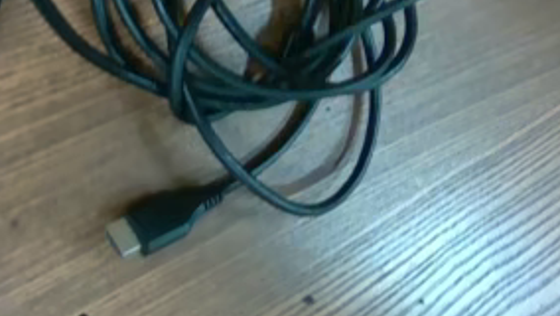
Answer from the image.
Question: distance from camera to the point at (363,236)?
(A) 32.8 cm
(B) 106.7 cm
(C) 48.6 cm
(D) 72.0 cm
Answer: (A)

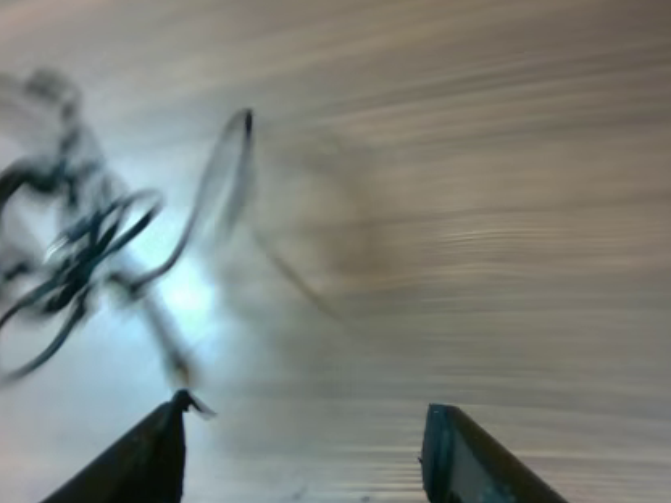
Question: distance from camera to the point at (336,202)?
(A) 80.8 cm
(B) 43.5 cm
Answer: (B)

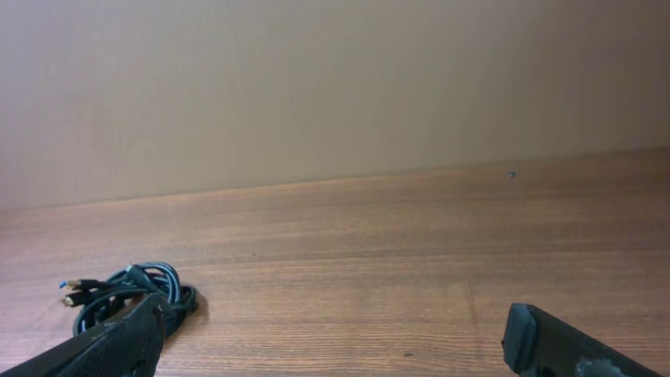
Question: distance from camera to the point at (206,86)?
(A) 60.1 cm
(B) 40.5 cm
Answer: (A)

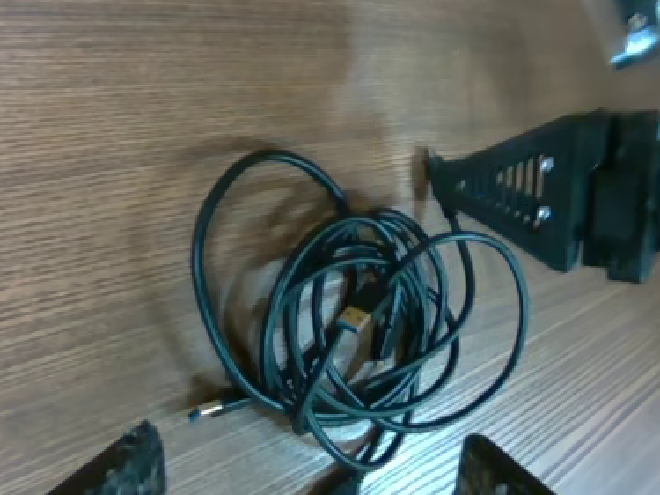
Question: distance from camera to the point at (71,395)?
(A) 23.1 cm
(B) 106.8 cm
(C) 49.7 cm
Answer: (A)

